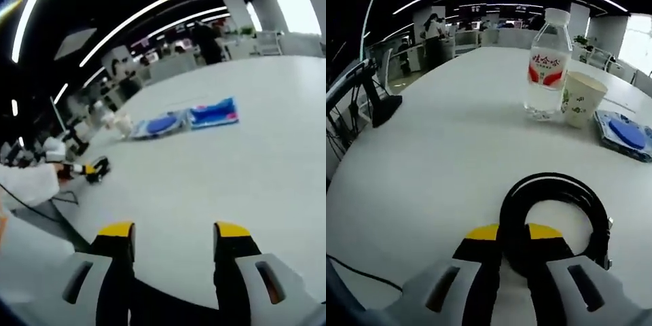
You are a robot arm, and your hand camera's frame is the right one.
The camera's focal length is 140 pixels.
Question: How far does the camera sit from the spot at 624,123?
Answer: 19.7 centimeters

Question: Need depth of the white table at 428,156 from the camera.
Answer: 17.9 centimeters

Question: Estimate depth: the paper cup at 580,98.
Answer: 15.4 centimeters

Question: The spot at 428,195 vs the blue packet at 628,136: is the first one nearer the camera?
Answer: yes

Question: I want to know how far the spot at 489,206 is from the camera.
Answer: 13.7 centimeters

Question: does the spot at 419,240 sit further than 8.3 centimeters away from the lens
Answer: yes

Question: Measure the straight-line distance from the spot at 624,123 to the spot at 419,240.
Answer: 40.3 centimeters

Question: how much farther is the spot at 572,124 compared to the spot at 558,216
Answer: 7.3 centimeters

